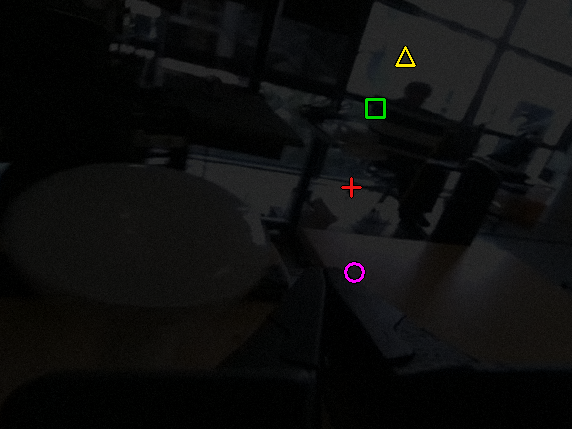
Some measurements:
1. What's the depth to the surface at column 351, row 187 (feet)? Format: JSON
{"estimate_ft": 11.2}
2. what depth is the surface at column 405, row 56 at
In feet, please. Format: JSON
{"estimate_ft": 11.1}
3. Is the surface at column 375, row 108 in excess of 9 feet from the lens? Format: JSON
{"estimate": false}
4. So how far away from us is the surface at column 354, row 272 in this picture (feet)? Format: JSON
{"estimate_ft": 2.7}
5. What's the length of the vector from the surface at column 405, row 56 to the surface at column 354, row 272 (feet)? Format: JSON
{"estimate_ft": 10.2}
